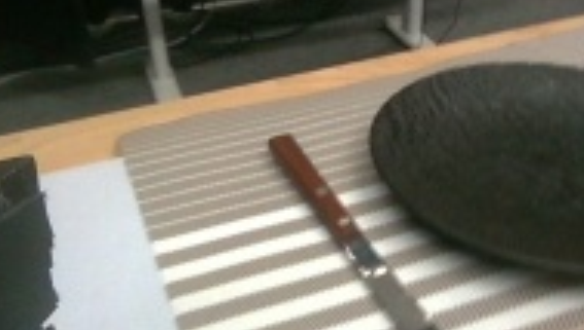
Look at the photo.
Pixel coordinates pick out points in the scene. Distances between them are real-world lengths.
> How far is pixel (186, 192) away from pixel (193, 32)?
177.9 cm.
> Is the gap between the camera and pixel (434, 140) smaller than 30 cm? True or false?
False.
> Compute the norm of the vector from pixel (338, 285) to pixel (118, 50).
187.1 cm.
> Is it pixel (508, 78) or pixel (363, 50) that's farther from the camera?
Pixel (363, 50).
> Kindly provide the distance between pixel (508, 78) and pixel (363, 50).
154.7 cm.
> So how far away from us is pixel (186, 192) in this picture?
39.1 cm.
